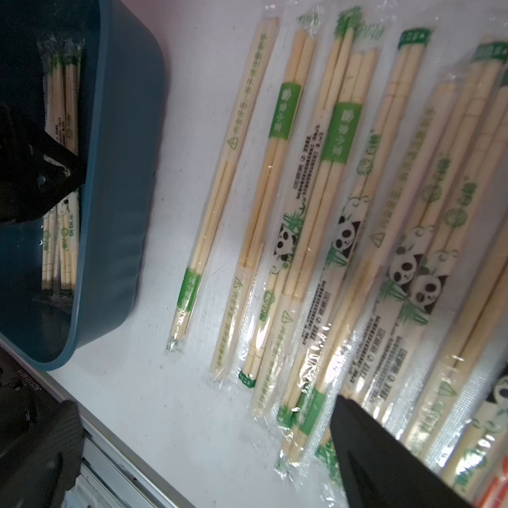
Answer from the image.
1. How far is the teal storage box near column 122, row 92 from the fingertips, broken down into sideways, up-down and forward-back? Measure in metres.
left by 0.053 / up by 0.092 / forward by 0.122
